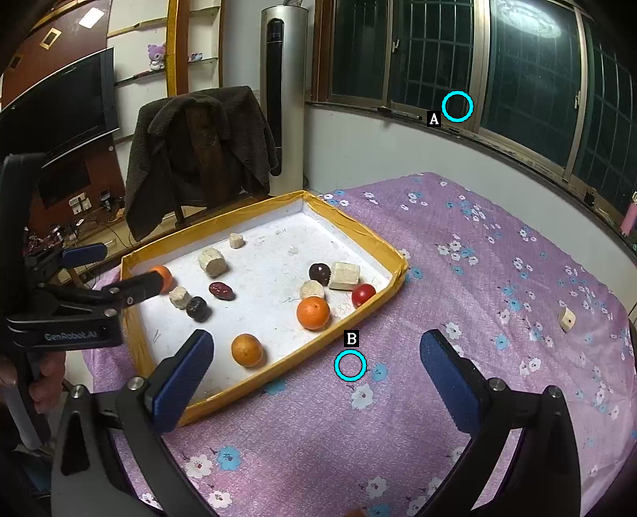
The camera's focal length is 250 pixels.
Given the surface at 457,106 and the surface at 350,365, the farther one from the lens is the surface at 457,106.
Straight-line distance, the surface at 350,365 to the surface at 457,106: one thousand six hundred nineteen millimetres.
